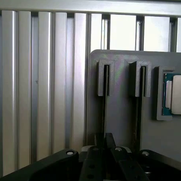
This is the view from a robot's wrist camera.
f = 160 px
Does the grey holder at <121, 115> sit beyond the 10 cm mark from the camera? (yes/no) yes
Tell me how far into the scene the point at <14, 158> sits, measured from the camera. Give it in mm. Maybe 178 mm.
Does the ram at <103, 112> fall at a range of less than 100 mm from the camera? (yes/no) no
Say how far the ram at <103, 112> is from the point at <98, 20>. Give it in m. Best guess: 0.104 m.
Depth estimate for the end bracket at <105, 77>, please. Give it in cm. I'd say 15.4 cm.
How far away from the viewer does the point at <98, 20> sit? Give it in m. Roughly 0.178 m.
